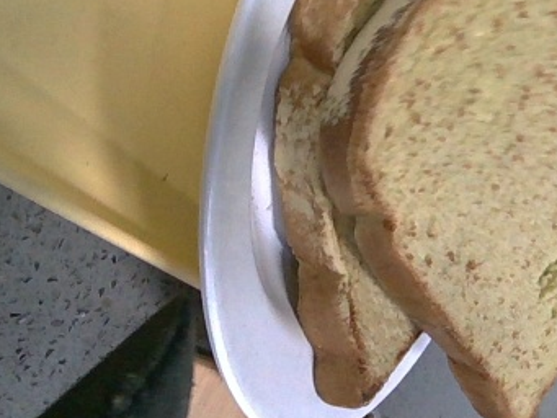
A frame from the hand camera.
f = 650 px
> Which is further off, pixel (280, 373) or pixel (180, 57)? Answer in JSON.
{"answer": "pixel (280, 373)"}
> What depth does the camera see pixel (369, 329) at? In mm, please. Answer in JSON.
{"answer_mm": 180}
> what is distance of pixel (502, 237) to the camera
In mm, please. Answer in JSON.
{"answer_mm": 171}
